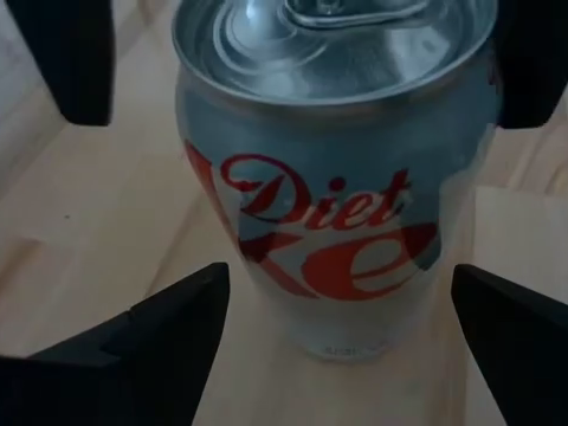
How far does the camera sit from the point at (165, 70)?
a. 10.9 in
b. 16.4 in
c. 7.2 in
a
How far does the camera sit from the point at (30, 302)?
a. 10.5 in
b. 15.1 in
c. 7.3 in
c
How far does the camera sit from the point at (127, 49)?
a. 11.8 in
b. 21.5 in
a
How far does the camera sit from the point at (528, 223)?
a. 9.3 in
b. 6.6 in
b
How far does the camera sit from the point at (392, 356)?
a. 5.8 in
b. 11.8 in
a
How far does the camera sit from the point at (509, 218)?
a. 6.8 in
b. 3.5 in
a
